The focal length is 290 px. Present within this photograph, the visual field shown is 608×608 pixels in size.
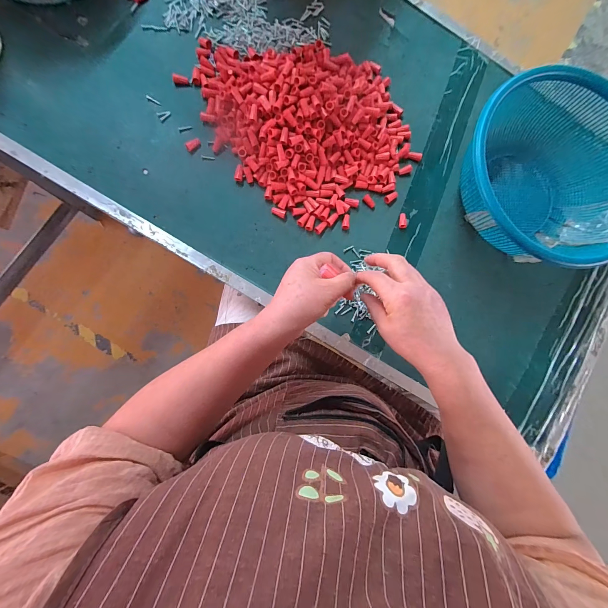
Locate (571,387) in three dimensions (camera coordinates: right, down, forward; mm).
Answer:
(464, 145, 512)

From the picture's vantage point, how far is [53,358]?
1084mm

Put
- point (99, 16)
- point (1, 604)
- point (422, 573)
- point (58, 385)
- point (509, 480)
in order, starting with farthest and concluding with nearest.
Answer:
point (58, 385) → point (99, 16) → point (509, 480) → point (422, 573) → point (1, 604)

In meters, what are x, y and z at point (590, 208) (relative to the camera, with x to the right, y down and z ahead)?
(0.481, -0.161, 0.495)

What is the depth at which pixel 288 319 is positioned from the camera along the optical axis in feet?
1.009

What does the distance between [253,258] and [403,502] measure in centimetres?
36.5

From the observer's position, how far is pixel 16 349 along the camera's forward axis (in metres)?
1.068

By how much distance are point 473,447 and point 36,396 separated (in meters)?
1.384

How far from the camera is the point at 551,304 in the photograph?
51.3cm

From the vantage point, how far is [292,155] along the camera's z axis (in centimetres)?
44.6

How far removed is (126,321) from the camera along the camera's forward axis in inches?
44.94

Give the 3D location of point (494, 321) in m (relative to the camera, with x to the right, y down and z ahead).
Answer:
(0.321, 0.030, 0.496)

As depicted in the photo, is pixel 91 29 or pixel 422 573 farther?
pixel 91 29

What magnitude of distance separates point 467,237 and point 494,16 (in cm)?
177.9

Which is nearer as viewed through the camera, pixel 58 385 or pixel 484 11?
pixel 58 385

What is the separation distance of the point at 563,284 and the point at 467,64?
1.394 ft

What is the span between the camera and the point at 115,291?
1161mm

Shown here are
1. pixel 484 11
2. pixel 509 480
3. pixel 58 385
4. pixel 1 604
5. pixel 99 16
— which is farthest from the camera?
pixel 484 11

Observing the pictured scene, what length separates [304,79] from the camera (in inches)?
17.05

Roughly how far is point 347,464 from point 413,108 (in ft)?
1.868

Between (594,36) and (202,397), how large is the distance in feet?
8.017

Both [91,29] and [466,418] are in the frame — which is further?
[91,29]

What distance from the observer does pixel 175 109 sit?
0.458 m
